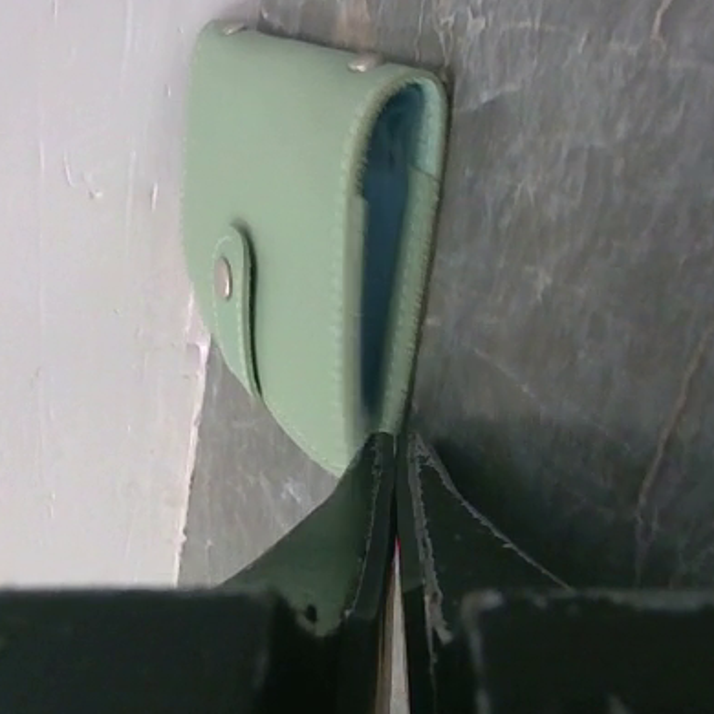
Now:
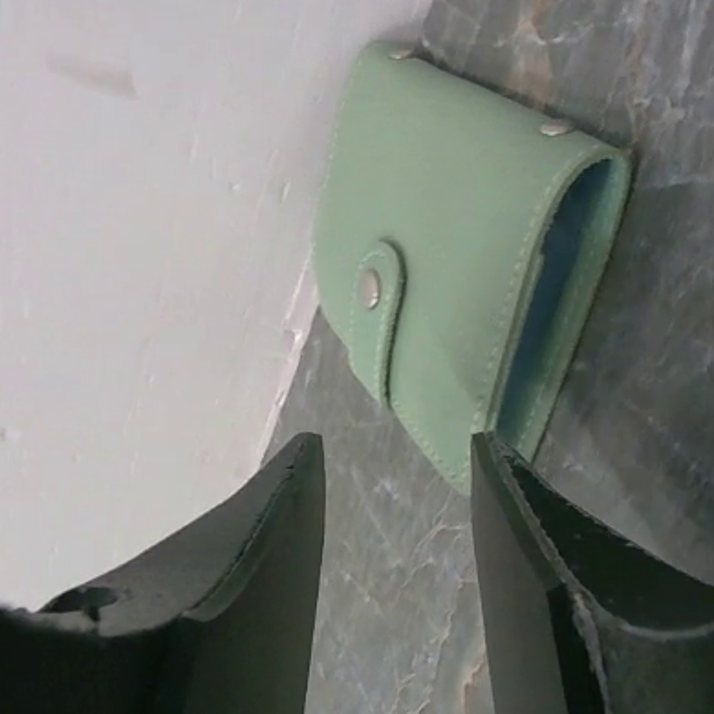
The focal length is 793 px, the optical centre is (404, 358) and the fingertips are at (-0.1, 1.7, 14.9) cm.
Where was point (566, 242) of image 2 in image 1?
[394, 186]
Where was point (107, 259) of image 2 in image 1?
out of view
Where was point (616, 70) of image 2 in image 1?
out of view
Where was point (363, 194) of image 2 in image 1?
[213, 180]
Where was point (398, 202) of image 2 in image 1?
[241, 179]
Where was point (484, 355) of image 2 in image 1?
[328, 321]
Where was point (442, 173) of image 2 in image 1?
[266, 137]
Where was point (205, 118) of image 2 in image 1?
[47, 124]
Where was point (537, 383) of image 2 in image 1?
[391, 347]
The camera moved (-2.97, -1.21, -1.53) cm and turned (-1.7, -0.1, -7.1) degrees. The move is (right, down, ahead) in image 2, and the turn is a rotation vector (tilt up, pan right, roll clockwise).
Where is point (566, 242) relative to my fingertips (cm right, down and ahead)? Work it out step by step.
In image 1: (394, 186)
Lens distortion: small
With the camera's turn undone = (394, 186) rotated by (1.7, 0.1, 7.1) degrees = (418, 161)
Parallax in x = 418 − 566 = -148 px
Pixels from centre = 418 − 404 = 14 px
Depth = (focal length × move right − pixels from centre × move ahead) / parallax = (793 × (-2.97) − 14 × (-1.53)) / (-148) = (-2355.21 − (-21.42)) / (-148) = -2333.79 / (-148) = 15.8 cm
Right of the camera = (x − centre x) × depth / focal length = (566 − 404) × 15.8 / 793 = 3.2 cm
Down from the camera = (y − centre y) × depth / focal length = (242 − 358) × 15.8 / 793 = -2.3 cm
Offset = (right, down, depth) − fingertips = (3.2, -2.3, 15.8) − (-0.1, 1.7, 14.9) = (3.3, -4.0, 0.9) cm
Between the fingers? no
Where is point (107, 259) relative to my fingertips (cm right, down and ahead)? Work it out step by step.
In image 1: out of view, so can't triangulate
Estimated depth ≈ 24.1 cm
Right of the camera = (x − centre x) × depth / focal length = (107 − 404) × 24.1 / 793 = -9.0 cm
Down from the camera = (y − centre y) × depth / focal length = (259 − 358) × 24.1 / 793 = -3.0 cm
Offset = (right, down, depth) − fingertips = (-9.0, -3.0, 24.1) − (-0.1, 1.7, 14.9) = (-8.9, -4.7, 9.2) cm
Between the fingers? no
